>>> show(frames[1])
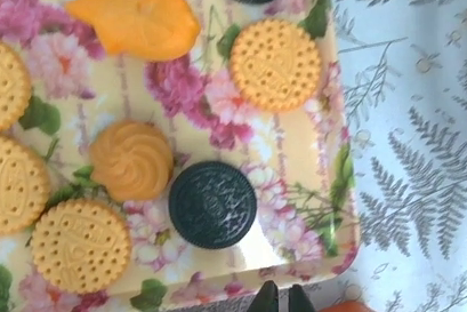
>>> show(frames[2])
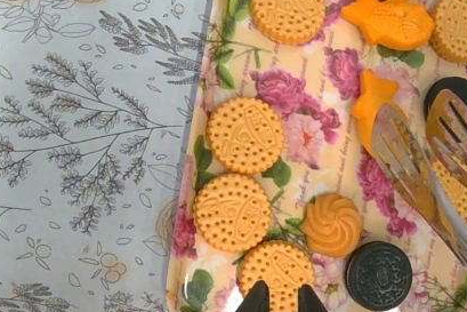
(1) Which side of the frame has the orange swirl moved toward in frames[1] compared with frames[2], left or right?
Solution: left
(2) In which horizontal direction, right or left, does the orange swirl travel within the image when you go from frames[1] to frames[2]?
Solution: right
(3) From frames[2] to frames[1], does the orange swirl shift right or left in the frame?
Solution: left
